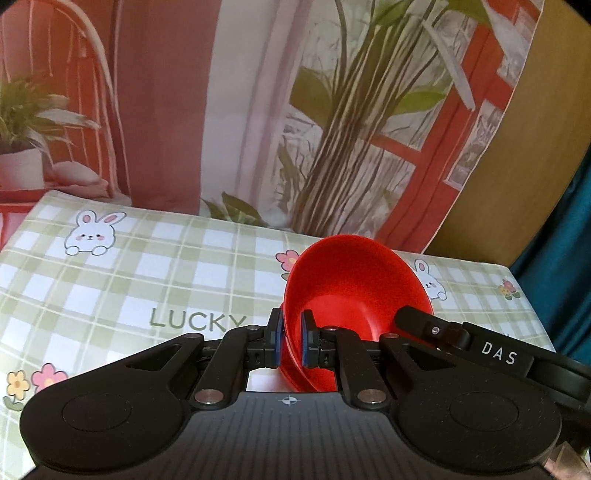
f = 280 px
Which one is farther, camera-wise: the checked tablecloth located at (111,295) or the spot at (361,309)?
The checked tablecloth located at (111,295).
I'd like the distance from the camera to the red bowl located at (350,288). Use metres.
About 0.205 metres.
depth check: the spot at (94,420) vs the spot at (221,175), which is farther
The spot at (221,175).
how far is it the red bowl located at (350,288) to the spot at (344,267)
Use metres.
About 0.020 metres.
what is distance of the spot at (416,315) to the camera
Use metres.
About 0.170 metres.
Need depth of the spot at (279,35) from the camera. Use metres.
About 0.220 metres.
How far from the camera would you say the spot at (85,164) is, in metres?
About 0.307 metres.
